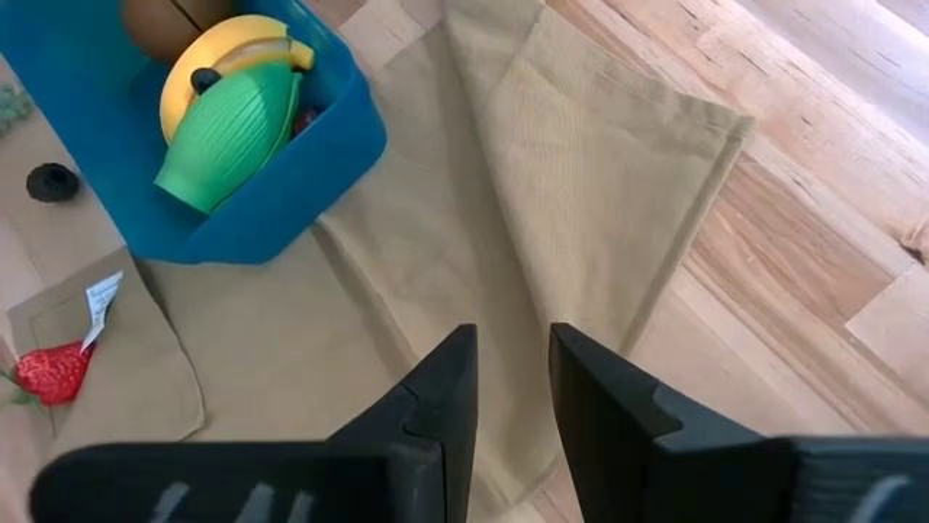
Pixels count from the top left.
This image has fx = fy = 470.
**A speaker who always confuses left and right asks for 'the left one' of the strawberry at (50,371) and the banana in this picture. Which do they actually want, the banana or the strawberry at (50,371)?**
the banana

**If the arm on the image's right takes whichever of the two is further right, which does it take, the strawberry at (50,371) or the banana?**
the banana

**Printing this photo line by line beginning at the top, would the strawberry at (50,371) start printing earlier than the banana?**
no

